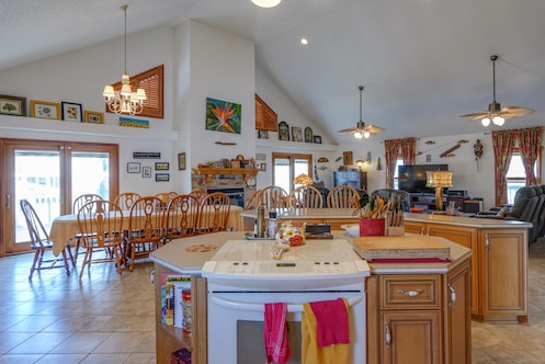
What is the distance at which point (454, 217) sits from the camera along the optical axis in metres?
3.18

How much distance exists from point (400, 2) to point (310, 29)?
1904mm

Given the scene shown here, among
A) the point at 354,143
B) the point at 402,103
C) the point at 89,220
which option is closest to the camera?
the point at 89,220

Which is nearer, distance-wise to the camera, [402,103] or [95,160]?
[95,160]

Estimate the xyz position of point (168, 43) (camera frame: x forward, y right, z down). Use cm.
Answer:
(695, -218, -293)

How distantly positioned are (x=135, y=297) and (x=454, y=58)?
6.57 metres

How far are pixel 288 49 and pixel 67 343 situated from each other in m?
6.90

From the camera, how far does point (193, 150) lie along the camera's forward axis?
671cm

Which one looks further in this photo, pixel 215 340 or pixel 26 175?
pixel 26 175

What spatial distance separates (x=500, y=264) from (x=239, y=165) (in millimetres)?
5293

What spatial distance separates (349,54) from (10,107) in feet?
20.6

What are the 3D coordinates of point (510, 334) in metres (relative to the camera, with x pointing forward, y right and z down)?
(2.63, 1.94, 1.25)

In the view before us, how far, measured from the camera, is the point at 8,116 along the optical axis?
17.8ft

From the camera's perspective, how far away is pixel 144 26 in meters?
6.17

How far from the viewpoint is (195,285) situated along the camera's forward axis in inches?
64.2

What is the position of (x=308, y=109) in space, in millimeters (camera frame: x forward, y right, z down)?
(9797, 1100, -2203)

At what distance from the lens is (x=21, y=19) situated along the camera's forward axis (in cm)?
348

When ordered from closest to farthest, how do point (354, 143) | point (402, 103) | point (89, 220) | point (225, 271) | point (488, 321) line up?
point (225, 271), point (488, 321), point (89, 220), point (402, 103), point (354, 143)

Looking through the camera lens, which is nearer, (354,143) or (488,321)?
(488,321)

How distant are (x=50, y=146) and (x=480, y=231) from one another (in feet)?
21.6

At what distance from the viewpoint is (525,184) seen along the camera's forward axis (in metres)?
7.54

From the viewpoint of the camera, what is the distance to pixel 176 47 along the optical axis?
6.97 m

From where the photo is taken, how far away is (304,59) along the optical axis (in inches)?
305
